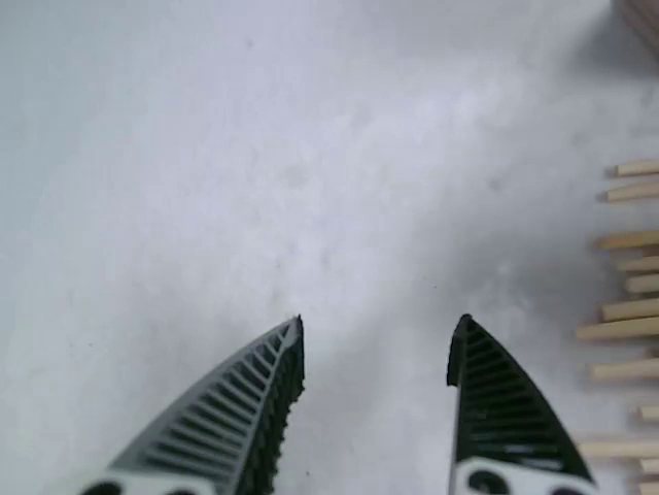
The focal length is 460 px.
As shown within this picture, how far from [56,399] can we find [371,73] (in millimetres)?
207

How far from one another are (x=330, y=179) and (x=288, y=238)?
0.03 m

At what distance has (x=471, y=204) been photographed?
18.0 cm

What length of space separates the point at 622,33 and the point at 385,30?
99mm

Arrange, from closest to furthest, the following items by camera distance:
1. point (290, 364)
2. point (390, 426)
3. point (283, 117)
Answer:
point (290, 364), point (390, 426), point (283, 117)

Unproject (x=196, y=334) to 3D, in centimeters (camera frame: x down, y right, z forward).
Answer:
(3.7, -5.7, 20.0)

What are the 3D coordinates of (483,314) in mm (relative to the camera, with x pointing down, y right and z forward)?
(23, 55, 165)

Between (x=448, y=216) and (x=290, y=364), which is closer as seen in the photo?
(x=290, y=364)

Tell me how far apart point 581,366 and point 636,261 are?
0.128 ft

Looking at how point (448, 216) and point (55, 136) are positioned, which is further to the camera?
point (55, 136)

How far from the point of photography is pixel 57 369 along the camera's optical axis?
216 mm

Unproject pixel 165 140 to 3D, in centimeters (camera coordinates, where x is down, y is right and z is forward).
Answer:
(-5.7, -8.6, 24.5)

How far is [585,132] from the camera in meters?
0.17

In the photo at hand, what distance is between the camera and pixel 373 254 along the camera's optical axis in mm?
186

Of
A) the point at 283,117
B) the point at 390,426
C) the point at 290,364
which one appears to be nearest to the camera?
the point at 290,364

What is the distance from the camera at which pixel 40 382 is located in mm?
217

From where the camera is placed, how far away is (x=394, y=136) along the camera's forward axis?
201mm

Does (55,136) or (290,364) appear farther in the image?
(55,136)

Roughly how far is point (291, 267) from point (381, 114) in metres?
0.08

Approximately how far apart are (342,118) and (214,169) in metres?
0.07

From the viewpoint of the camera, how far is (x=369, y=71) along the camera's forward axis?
0.713 feet

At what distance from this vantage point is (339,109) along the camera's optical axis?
21.6 centimetres

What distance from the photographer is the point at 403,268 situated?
18.0 cm
